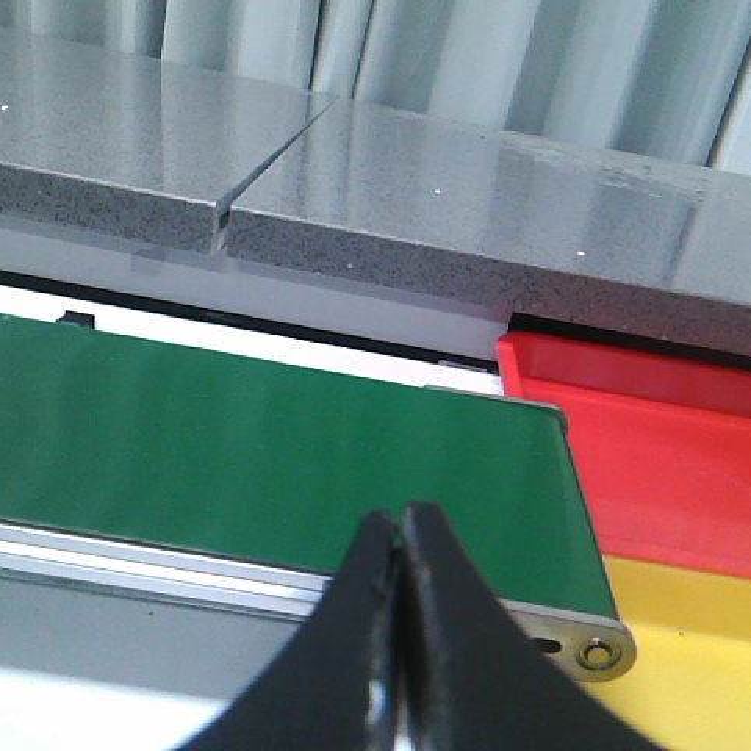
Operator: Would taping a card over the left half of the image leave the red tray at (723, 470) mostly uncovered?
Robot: Yes.
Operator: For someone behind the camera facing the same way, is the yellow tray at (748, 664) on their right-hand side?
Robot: Yes.
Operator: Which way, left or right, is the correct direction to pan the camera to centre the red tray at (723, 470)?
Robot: Right.
